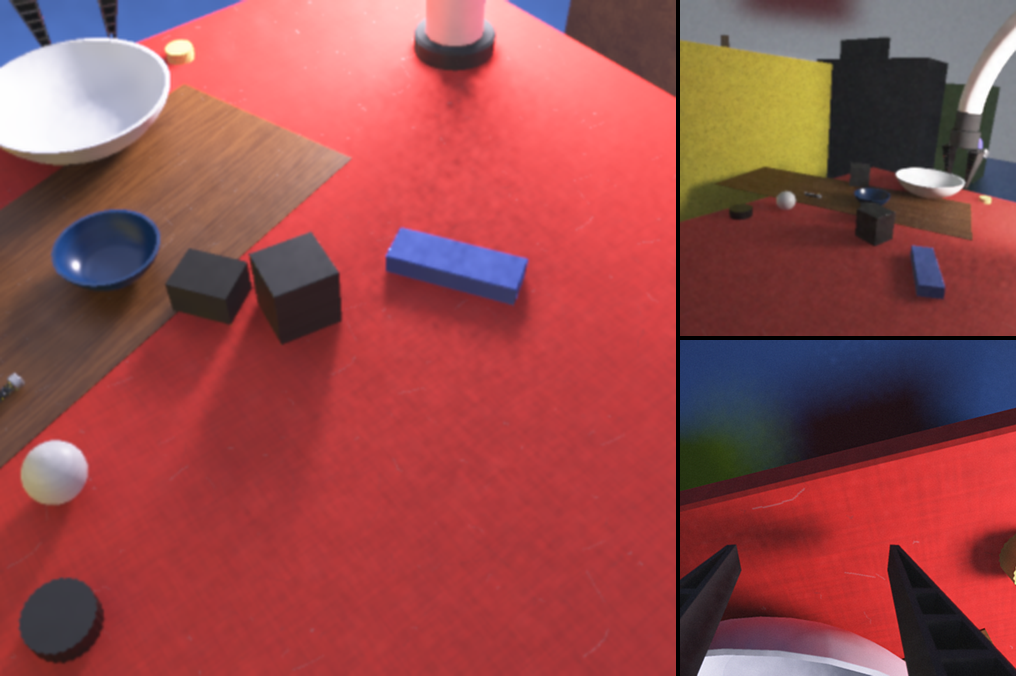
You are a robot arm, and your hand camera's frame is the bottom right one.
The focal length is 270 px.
Operator: What's farther from the viewpoint: pixel (1013, 563) or pixel (692, 478)?
Robot: pixel (692, 478)
Operator: Give the depth of pixel (738, 486) relative to the camera. Give it in cm. Number only.
Robot: 12.2
Operator: Which of pixel (773, 574) and pixel (921, 353) is at the front, depth-wise?
Robot: pixel (773, 574)
Operator: What's the as-the-crow-flies distance from pixel (693, 565) to pixel (738, 486) (cm)? Number only.
Robot: 4.6
Operator: Please determine how far apart pixel (692, 478) and pixel (1003, 596) are. Give it in cm. Number only.
Robot: 82.6
